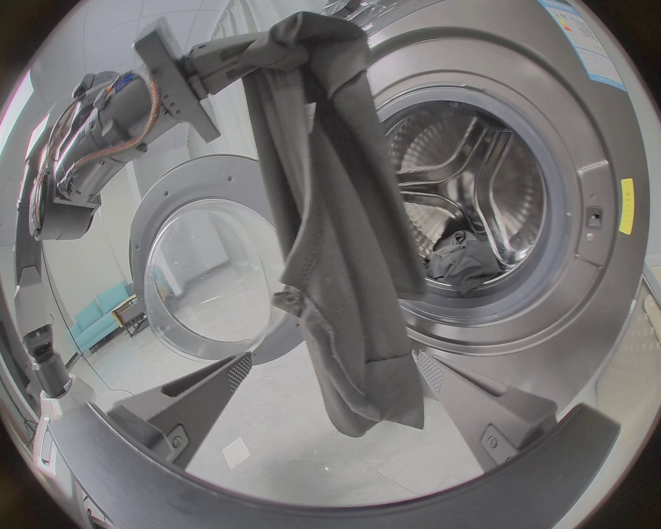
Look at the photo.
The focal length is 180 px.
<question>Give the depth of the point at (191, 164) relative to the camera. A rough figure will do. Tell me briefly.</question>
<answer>Seen from the camera, the point at (191, 164) lies at a depth of 24 centimetres.</answer>
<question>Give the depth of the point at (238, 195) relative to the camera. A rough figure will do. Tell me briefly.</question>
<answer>Seen from the camera, the point at (238, 195) lies at a depth of 28 centimetres.</answer>
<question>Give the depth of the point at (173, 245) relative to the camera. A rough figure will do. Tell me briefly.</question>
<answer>Seen from the camera, the point at (173, 245) lies at a depth of 26 centimetres.</answer>
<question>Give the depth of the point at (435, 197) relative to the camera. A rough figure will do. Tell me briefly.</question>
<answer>Seen from the camera, the point at (435, 197) lies at a depth of 43 centimetres.</answer>
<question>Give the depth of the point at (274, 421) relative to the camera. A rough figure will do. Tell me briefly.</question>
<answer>Seen from the camera, the point at (274, 421) lies at a depth of 43 centimetres.</answer>
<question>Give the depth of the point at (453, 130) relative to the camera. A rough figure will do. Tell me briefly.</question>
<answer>Seen from the camera, the point at (453, 130) lies at a depth of 32 centimetres.</answer>
